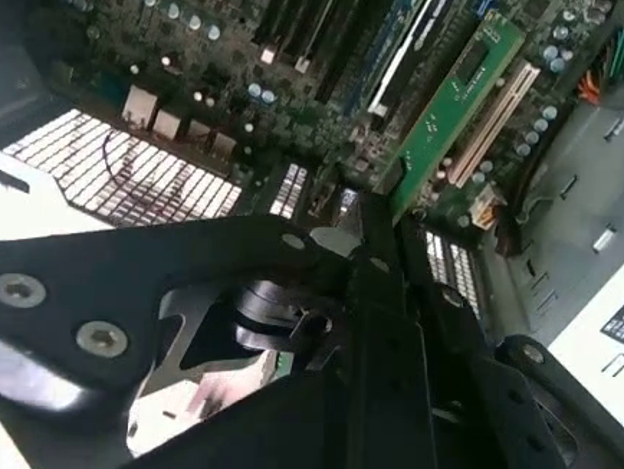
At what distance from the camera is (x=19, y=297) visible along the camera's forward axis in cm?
7.6

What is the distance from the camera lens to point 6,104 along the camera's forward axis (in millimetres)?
305

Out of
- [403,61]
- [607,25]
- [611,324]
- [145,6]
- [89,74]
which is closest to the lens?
[611,324]

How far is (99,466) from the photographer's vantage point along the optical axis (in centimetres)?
7.1

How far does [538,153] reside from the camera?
357 mm

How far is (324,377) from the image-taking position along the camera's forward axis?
0.090 metres

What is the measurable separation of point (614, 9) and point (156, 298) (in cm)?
30.7

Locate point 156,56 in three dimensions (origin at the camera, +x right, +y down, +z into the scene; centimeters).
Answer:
(-9.8, -11.2, 37.0)

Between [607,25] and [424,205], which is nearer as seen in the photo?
[607,25]

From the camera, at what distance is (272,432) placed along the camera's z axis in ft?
0.249

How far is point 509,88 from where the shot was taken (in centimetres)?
33.5

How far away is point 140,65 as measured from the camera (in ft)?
1.221

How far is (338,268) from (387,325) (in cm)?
2.9

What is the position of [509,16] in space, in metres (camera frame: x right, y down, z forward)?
(0.116, -0.127, 0.330)

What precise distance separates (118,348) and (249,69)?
313 millimetres

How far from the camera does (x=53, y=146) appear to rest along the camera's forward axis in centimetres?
31.1

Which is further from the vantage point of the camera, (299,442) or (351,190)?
(351,190)

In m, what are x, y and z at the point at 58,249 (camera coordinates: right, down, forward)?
(-0.038, 0.002, 0.087)

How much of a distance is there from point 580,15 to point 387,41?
11.6 cm

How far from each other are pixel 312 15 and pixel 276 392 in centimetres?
30.0

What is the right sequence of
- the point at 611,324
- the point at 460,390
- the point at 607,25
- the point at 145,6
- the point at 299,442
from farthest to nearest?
the point at 145,6 → the point at 607,25 → the point at 611,324 → the point at 460,390 → the point at 299,442

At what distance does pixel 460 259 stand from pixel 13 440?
334 millimetres

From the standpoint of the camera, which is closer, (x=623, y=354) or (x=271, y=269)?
(x=271, y=269)
